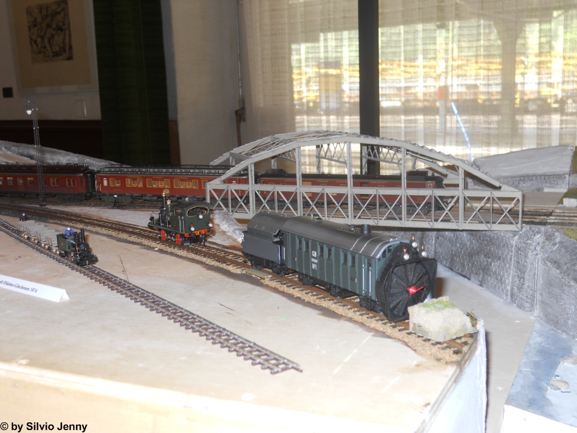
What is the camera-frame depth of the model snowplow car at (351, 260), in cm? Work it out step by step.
Edge pixels: (247, 223), (434, 295)
Physical size parallel to the image plane ≈ 14.1 cm
Size in pixels = √((434 − 247)² + (295 − 223)²) = 200 px
Focal length ≈ 680 px
Depth = focal length × physical size ÷ size in pixels = 680 × 14.1 ÷ 200 = 47.9 cm
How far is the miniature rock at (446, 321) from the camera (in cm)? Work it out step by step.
Edge pixels: (409, 329), (467, 314)
Physical size parallel to the image plane ≈ 3.5 cm
Size in pixels = √((467 − 409)² + (329 − 314)²) = 60 px
Depth = focal length × physical size ÷ size in pixels = 680 × 3.5 ÷ 60 = 39.7 cm
